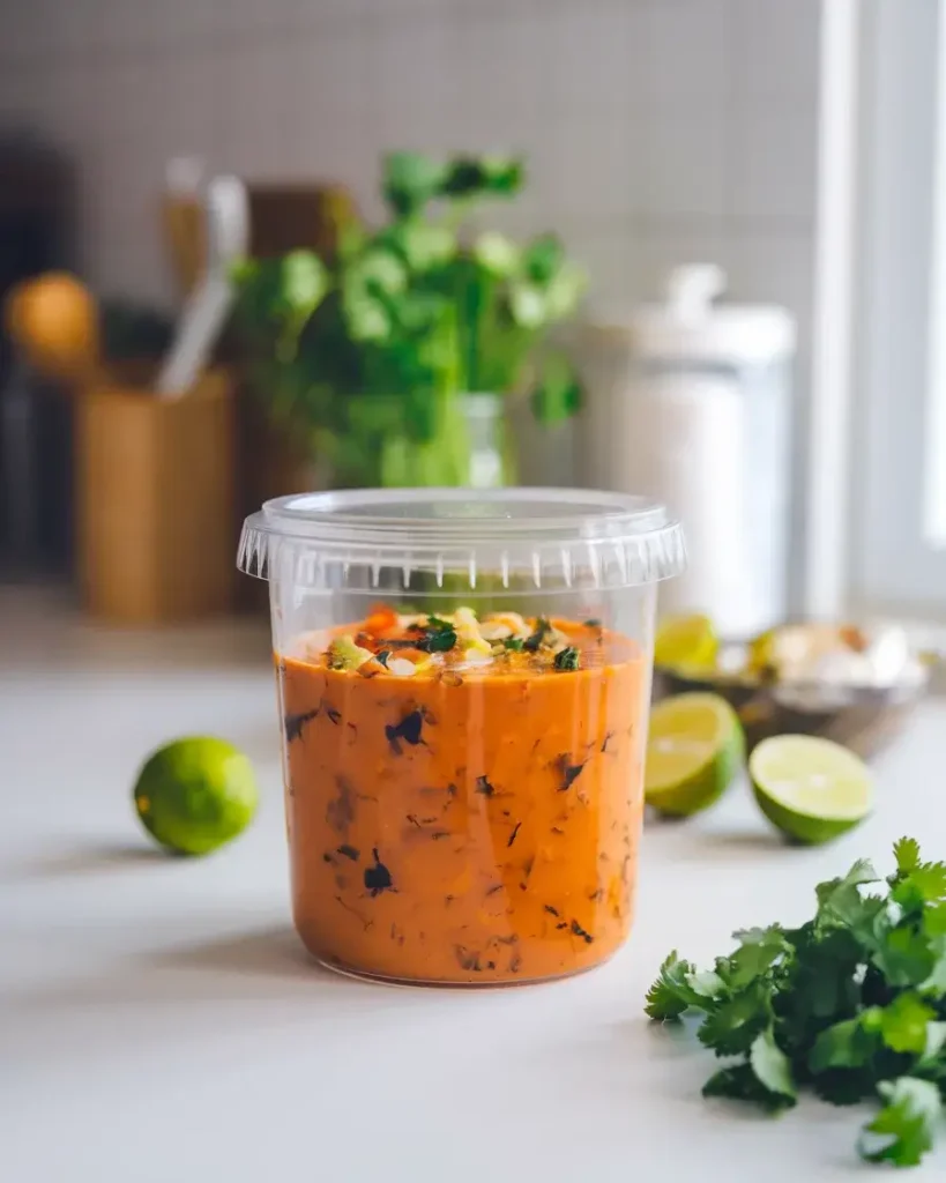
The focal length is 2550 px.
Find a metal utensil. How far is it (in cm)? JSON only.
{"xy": [209, 288], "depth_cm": 127.6}
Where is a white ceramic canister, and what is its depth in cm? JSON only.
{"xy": [700, 439], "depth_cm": 116.4}
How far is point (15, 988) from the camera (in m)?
0.808
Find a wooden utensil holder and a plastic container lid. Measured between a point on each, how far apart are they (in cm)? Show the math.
Wooden utensil holder: at (156, 499), depth: about 129.3 cm
Plastic container lid: at (461, 538), depth: about 78.8 cm
Difference in the image plane: about 16.0 cm
Depth difference = 129.3 - 78.8 = 50.5 cm
Distance = sqrt(difference in the image plane^2 + depth difference^2) = sqrt(16.0^2 + 50.5^2) = 53.0 cm
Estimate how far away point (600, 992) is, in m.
0.803
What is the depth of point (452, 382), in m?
1.178
